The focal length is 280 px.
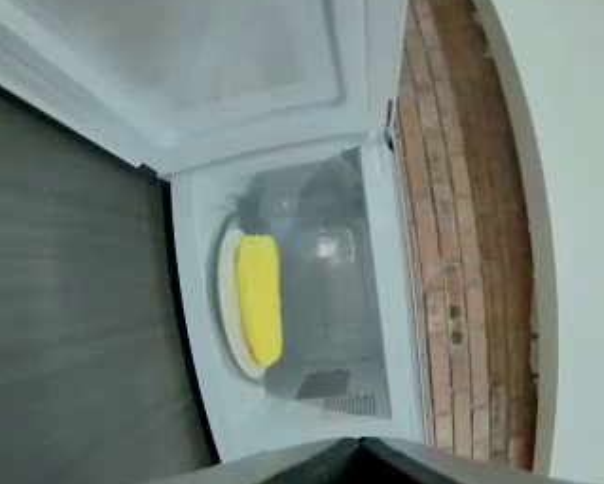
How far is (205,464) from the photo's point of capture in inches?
10.64

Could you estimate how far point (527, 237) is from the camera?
2.088 ft

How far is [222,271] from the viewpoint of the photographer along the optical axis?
313mm

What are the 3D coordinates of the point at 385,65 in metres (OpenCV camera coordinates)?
(0.052, -0.126, 0.186)

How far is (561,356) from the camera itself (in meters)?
0.47

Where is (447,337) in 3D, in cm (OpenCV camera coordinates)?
(38.5, 24.7, 66.0)

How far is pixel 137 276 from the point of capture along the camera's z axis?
0.27 meters

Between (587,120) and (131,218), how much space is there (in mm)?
983

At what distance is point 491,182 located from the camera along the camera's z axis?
68.3 cm

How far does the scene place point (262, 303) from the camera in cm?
32.6

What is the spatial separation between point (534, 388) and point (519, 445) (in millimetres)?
201

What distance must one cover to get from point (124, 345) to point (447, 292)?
702 mm

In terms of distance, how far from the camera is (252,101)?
229 millimetres

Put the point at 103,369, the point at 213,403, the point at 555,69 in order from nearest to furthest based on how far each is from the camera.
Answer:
the point at 103,369 < the point at 213,403 < the point at 555,69

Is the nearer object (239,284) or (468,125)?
(239,284)

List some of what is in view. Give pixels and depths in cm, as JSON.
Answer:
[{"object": "pale round turntable", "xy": [226, 322], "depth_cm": 30.1}]

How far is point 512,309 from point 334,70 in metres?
0.75

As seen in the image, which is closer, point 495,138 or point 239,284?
point 239,284
